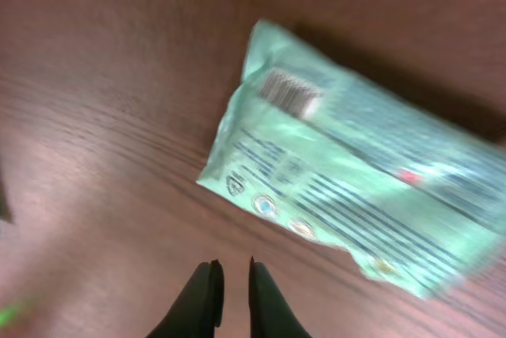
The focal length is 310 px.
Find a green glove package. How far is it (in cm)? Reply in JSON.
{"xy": [335, 161], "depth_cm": 12.0}
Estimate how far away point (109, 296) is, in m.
0.24
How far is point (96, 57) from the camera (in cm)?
18.0
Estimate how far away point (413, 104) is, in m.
0.13
